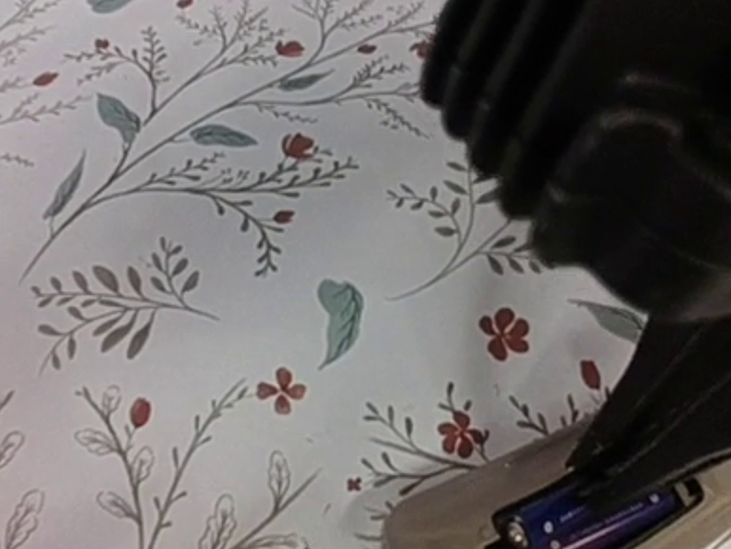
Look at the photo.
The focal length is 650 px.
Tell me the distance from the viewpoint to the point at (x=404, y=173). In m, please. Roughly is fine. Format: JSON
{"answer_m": 0.22}
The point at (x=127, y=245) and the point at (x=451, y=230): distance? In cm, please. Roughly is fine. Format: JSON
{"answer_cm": 10}
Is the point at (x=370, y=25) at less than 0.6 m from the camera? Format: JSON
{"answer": true}
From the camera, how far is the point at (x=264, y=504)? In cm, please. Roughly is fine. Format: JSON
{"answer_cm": 15}
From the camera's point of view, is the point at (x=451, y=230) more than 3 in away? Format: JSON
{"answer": true}
